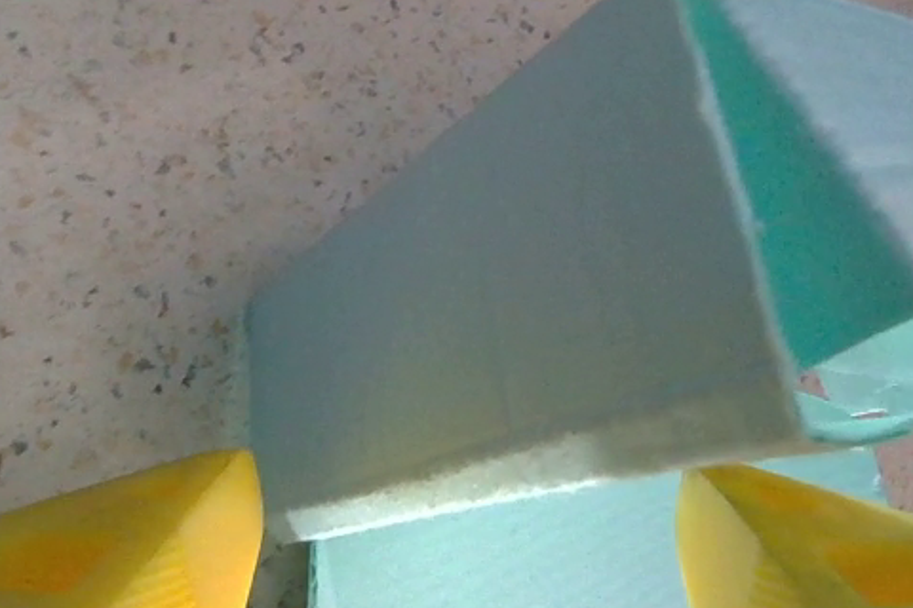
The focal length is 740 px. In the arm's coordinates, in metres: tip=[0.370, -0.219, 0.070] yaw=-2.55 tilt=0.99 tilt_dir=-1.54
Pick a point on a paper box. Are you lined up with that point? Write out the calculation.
Paper box: pixel (497, 285)
Spot straight below the gripper: (463, 496)
Gap right in the picture ≈ -0.009 m (as if seen from straight overhead; perspective puts the point's pixel right of the landing spot)
Gap up in the picture ≈ 0.022 m
Picture right, in the arm's axes = (cos(yaw), sin(yaw)) = (cos(-2.55), sin(-2.55)) = (-0.830, -0.558)
Picture up, in the arm's axes = (-sin(yaw), cos(yaw)) = (0.558, -0.830)
Move = gap right · picture right + gap up · picture up = -0.009 · (-0.830, -0.558) + 0.022 · (0.558, -0.830) = (0.020, -0.013) m
Goal = tip + move = (0.370, -0.219) + (0.020, -0.013) = (0.390, -0.232) m
Distance to move = √(0.020² + (-0.013)²) = 0.024 m
Lined up (within 0.02 m)? 0.024 ≥ 0.02, so no
